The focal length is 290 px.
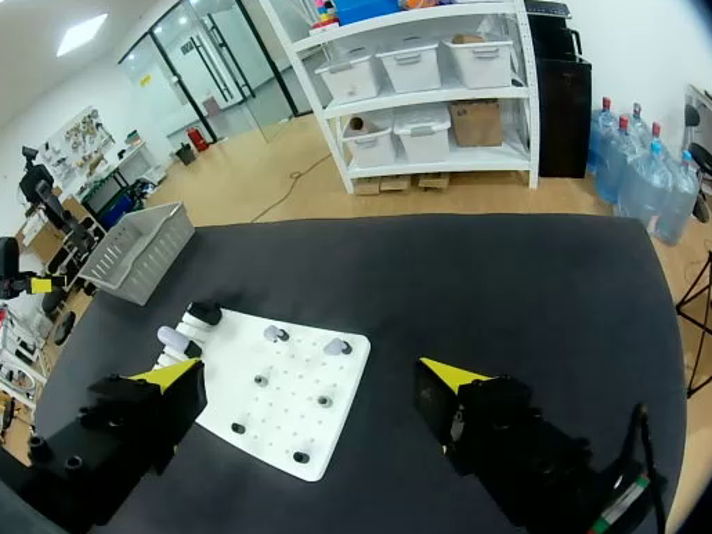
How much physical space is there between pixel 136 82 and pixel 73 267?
10.623 feet

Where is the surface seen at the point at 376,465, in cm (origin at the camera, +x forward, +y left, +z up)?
(21.6, -2.4, -17.5)

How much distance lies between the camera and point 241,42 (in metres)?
2.545

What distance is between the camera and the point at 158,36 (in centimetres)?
251.7

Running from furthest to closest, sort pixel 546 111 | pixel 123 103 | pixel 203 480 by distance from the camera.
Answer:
1. pixel 123 103
2. pixel 546 111
3. pixel 203 480

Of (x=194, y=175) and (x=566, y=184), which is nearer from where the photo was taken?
(x=566, y=184)

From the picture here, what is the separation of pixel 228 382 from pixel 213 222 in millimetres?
2236

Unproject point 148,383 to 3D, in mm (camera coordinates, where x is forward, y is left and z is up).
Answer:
(65, 59, -35)

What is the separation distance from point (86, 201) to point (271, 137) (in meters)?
2.702

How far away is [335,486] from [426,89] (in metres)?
1.501

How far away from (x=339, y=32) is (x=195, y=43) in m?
3.304

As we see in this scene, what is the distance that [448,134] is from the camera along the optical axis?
5.172 feet

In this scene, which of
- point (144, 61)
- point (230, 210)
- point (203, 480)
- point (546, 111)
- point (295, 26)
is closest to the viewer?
point (203, 480)

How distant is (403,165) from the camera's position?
62.42 inches

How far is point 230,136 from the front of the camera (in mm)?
3872

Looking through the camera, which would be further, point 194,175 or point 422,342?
point 194,175

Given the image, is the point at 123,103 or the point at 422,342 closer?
the point at 422,342

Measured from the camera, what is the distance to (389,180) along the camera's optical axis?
5.735 ft

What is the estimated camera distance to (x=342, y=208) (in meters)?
1.797

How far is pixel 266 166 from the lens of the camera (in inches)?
103.02

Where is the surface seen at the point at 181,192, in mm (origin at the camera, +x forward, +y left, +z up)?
(2990, 2072, 898)

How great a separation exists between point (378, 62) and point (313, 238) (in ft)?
4.279

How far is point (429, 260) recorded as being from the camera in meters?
0.352
